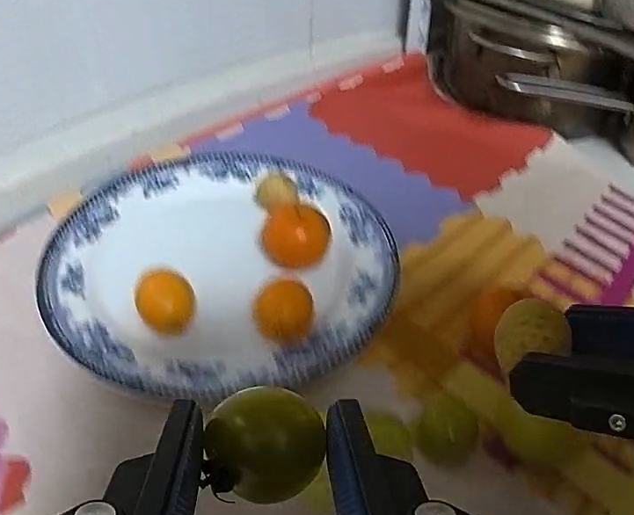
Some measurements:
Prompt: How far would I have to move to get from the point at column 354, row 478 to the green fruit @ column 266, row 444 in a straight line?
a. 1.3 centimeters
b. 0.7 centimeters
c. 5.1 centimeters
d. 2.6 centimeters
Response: d.

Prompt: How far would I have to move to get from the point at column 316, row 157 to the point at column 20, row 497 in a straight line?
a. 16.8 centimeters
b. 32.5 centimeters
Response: b.

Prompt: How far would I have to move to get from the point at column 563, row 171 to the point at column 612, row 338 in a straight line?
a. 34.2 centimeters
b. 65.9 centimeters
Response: a.

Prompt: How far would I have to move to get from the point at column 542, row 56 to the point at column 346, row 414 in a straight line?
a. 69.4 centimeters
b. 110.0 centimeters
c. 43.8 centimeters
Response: c.

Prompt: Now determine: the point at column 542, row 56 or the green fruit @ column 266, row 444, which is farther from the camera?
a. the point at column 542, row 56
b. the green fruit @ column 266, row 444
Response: a.

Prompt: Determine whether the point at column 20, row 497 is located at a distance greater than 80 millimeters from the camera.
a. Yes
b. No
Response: a.

